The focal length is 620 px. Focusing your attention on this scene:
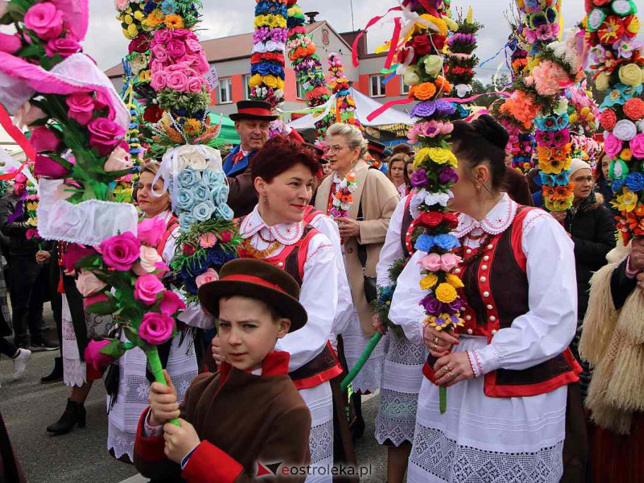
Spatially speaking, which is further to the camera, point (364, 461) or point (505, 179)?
point (364, 461)

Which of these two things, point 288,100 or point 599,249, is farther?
point 288,100

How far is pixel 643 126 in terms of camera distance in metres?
3.23

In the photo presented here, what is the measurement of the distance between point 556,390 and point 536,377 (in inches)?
4.6

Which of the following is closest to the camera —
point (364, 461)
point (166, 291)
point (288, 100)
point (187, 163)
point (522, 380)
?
point (166, 291)

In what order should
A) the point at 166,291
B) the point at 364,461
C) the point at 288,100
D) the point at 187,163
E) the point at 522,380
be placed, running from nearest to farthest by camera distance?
the point at 166,291 → the point at 522,380 → the point at 187,163 → the point at 364,461 → the point at 288,100

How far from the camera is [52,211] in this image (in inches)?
68.4

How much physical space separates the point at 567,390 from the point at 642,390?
0.71 metres

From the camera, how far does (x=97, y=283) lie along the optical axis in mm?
1751

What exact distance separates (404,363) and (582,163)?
2404 millimetres

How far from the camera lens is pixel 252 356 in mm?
2106

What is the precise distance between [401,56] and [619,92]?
1355mm

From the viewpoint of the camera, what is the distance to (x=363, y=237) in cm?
471

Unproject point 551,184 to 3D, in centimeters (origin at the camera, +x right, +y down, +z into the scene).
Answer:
(161, -40, 439)

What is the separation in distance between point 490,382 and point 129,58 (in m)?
3.97

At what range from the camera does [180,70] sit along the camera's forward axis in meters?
3.23

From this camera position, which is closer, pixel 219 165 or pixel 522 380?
pixel 522 380

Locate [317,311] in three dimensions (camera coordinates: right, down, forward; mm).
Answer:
(-23, 324, 2881)

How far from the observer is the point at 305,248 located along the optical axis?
3077 mm

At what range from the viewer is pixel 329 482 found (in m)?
2.92

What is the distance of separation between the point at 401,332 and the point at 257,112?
2.21m

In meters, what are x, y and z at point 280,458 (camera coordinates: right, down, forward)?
(-0.13, 0.70, 1.99)

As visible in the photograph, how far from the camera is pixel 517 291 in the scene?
100 inches
